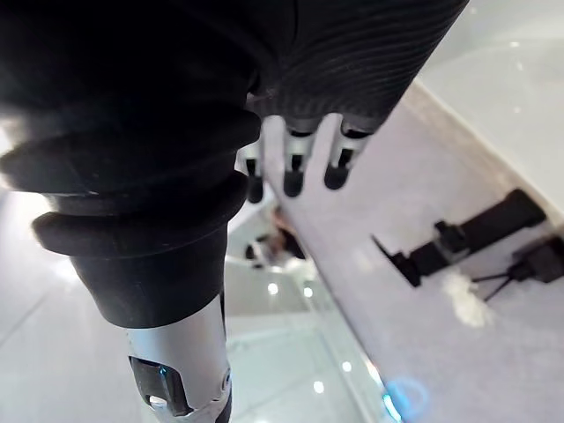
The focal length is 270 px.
When the point at column 357, row 409 and the point at column 448, row 228 are compared by distance to the camera, the closer is the point at column 448, row 228.
The picture puts the point at column 550, row 68 at a depth of 266 mm.
The camera sees the point at column 328, row 242 at a depth of 522 mm.
